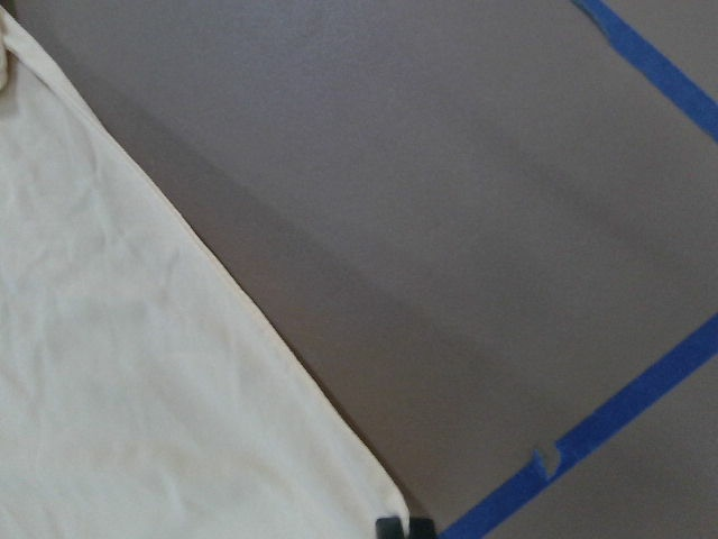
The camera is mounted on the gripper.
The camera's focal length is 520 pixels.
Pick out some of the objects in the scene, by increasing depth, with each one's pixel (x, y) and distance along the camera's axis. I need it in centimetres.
- blue tape strip: [699, 347], 18.1 cm
- blue tape strip: [679, 88], 19.0 cm

